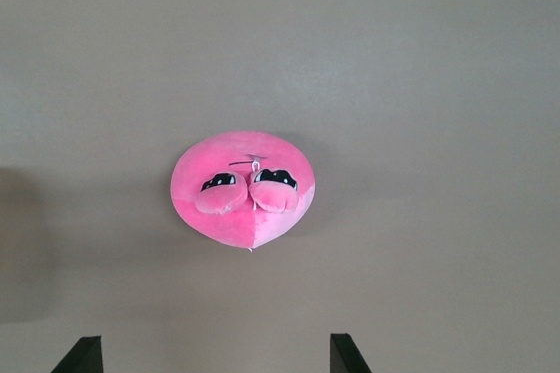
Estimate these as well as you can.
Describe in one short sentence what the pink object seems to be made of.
It seems to be made of soft, plush fabric.
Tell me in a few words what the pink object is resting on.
A plain grey surface
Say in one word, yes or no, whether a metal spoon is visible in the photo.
No
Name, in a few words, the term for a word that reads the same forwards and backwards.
A palindrome
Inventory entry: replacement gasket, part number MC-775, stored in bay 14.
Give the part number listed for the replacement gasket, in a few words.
MC-775
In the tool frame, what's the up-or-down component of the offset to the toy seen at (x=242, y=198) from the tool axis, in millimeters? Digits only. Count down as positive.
-33
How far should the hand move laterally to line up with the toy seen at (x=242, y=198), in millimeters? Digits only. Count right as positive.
+13
